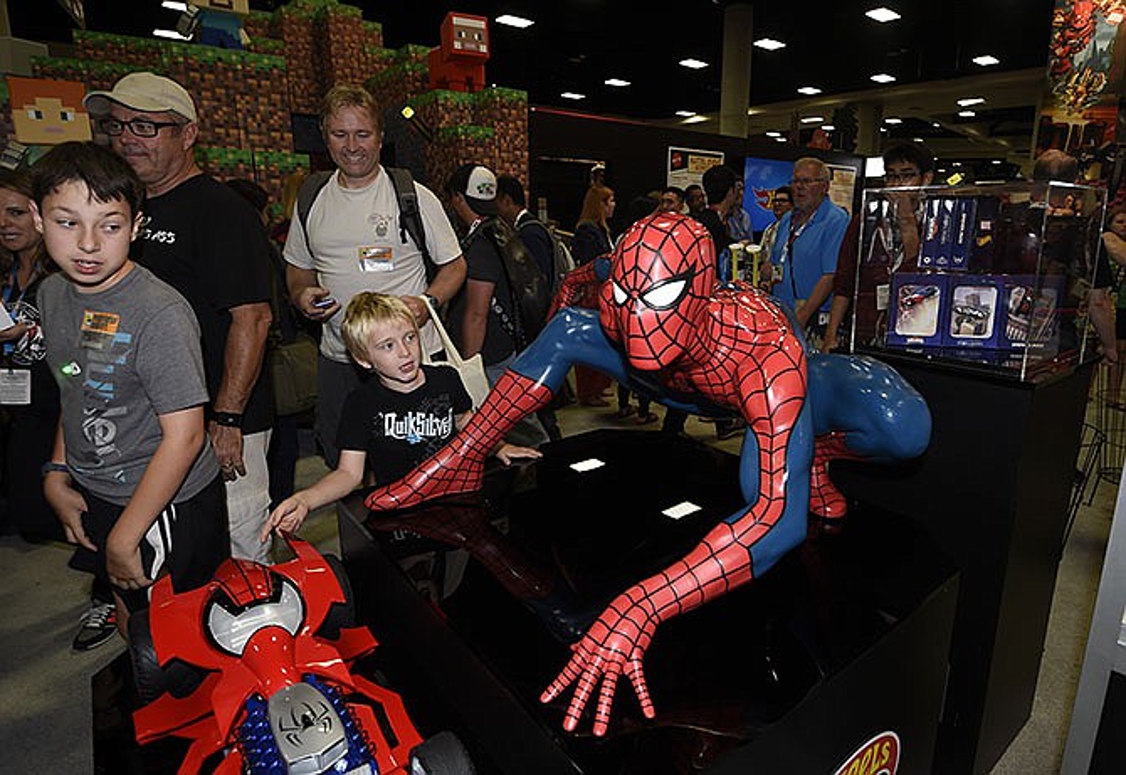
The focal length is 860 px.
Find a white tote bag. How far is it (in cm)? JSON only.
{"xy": [461, 365], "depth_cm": 221.5}
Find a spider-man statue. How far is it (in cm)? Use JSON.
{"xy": [705, 380], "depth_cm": 145.5}
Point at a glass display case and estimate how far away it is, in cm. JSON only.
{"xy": [980, 276], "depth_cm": 189.1}
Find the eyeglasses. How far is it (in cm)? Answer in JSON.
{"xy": [133, 126], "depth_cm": 197.4}
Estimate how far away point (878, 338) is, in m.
2.058
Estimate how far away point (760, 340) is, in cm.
141.0
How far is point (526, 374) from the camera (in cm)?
174.4
